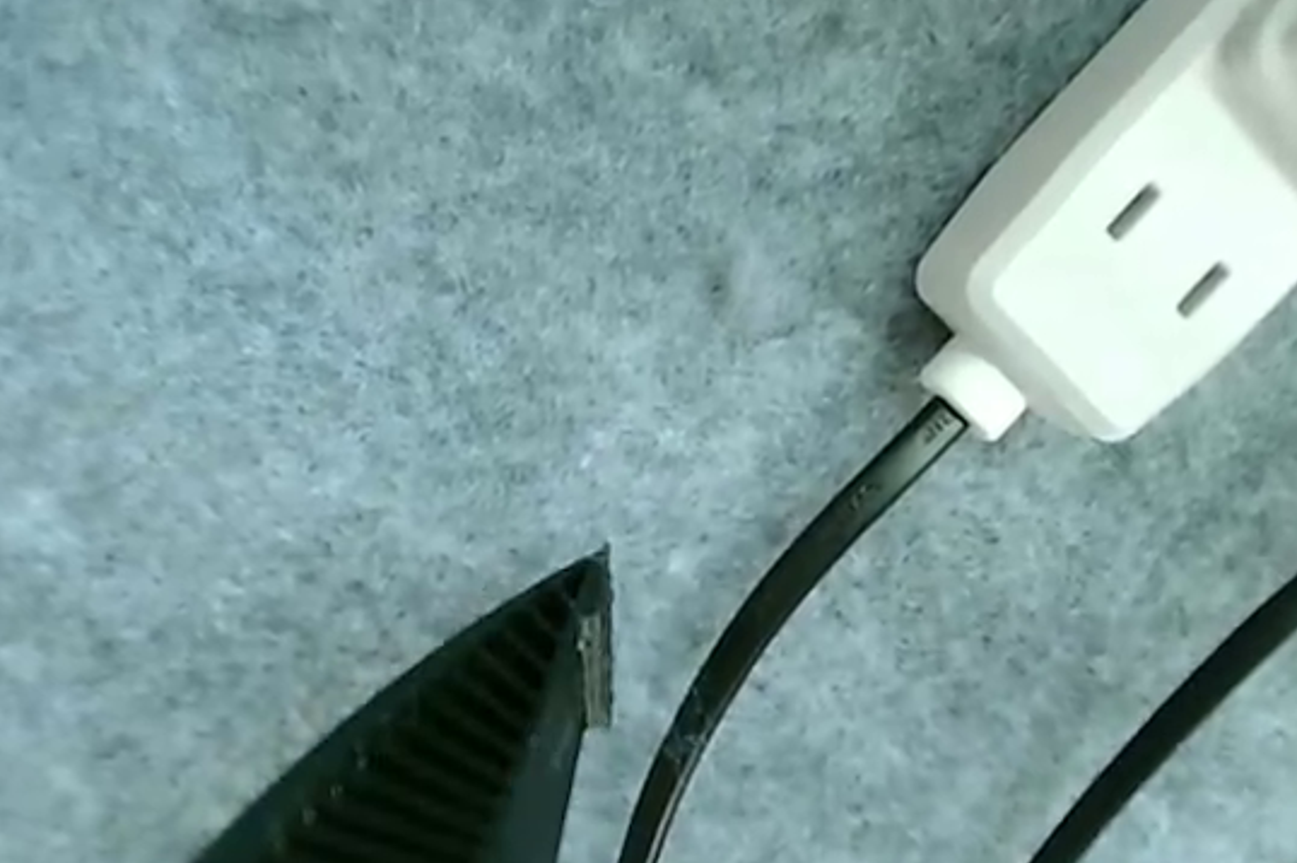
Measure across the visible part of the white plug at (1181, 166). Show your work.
Real size ≈ 3.2 cm
Edge pixels: (1091, 62), (1289, 289)
Size in the image = √((1289 - 1091)² + (289 - 62)²) = 301 px
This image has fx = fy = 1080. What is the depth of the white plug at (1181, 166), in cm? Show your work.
Distance = focal length × real size / size in the image = 1080 × 3.2 / 301 = 11.5 cm
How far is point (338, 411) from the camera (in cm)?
12.5
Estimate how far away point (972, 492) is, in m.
0.14
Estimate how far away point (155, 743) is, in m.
0.13
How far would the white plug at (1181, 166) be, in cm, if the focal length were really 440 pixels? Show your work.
Distance = focal length × real size / size in the image = 440 × 3.2 / 301 = 4.7 cm
